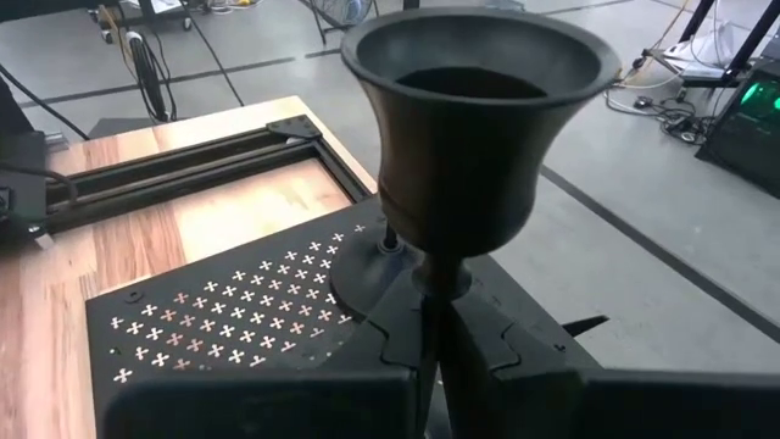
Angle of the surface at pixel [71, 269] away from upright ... 90°
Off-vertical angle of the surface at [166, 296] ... 89°
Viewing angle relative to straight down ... 45°
